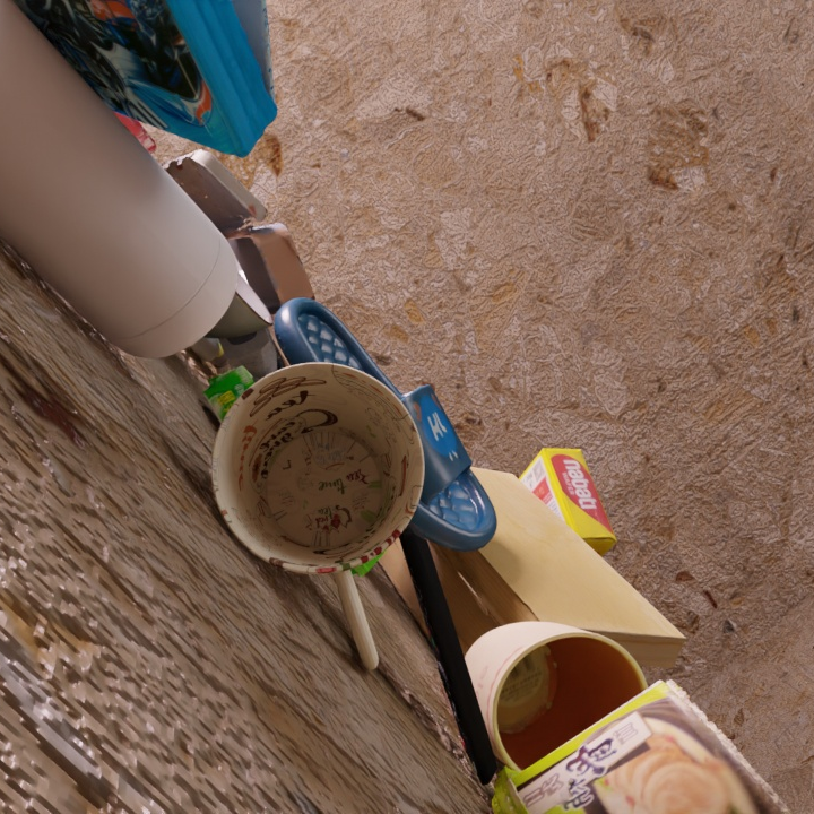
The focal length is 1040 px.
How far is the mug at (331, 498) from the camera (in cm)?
43.6
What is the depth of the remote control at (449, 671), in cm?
47.0
